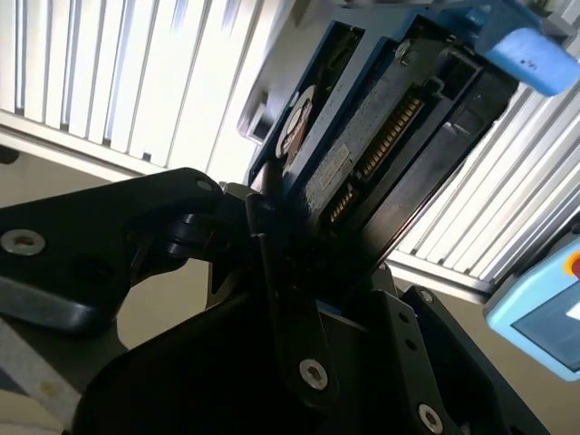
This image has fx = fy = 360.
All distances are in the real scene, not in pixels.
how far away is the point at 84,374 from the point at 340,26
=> approximately 167 millimetres
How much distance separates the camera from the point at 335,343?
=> approximately 87 millimetres
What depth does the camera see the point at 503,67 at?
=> approximately 80 millimetres
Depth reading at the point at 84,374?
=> approximately 60 millimetres
